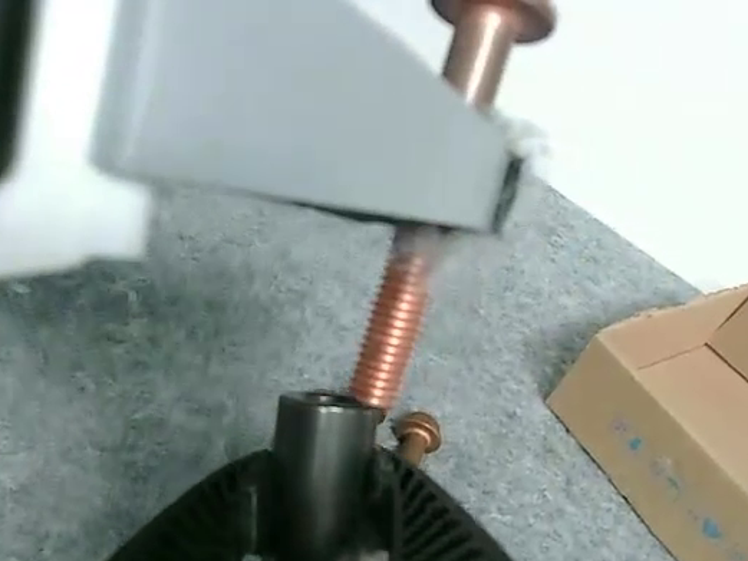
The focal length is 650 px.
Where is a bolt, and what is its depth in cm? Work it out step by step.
Location: (418, 436)
Endpoints: (400, 418), (430, 452)
Apparent size = √((430 − 400)² + (452 − 418)²) = 45 px
Physical size ≈ 1.9 cm
Distance = focal length × physical size ÷ apparent size = 650 × 1.9 ÷ 45 = 27.4 cm
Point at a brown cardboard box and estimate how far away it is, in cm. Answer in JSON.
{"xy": [658, 431], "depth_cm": 27.2}
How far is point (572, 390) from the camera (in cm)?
30.7
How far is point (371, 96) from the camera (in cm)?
6.8
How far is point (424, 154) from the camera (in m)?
0.08
